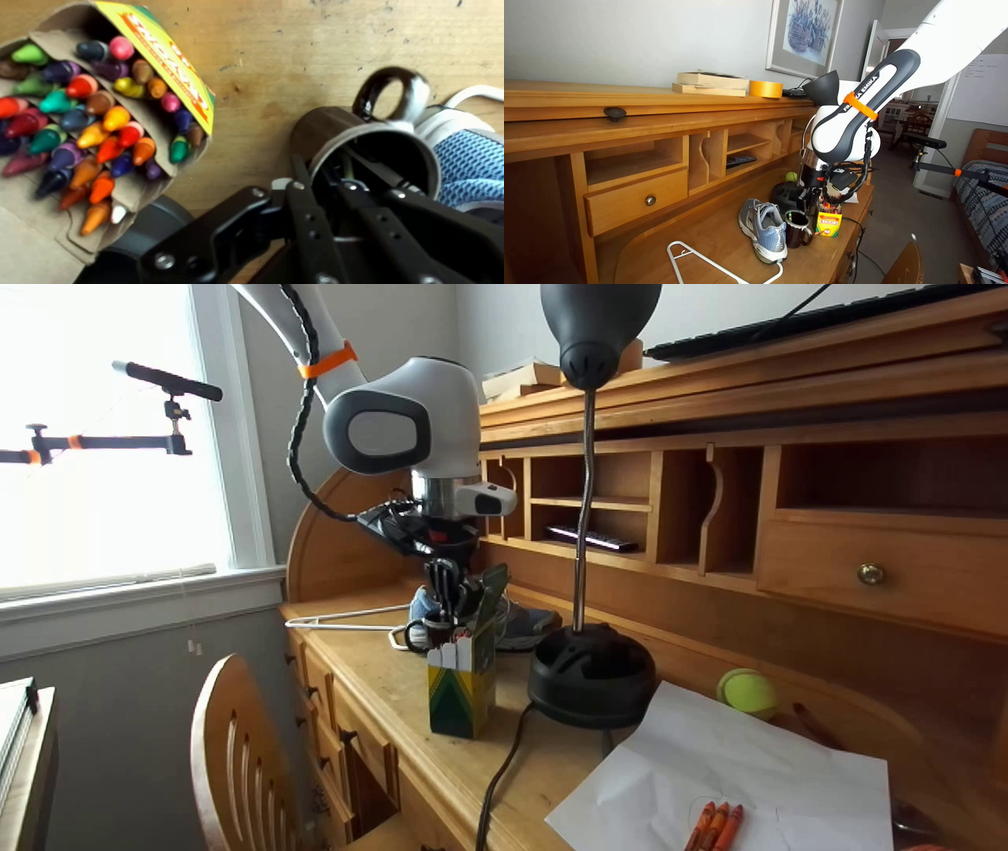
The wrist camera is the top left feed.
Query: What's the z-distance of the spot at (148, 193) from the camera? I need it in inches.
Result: 5.1 inches
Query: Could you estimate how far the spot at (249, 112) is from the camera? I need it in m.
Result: 0.224 metres
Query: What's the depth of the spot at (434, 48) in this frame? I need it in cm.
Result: 22.1 centimetres
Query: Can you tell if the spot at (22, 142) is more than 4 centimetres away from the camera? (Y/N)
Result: Y
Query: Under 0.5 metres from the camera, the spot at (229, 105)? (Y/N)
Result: Y
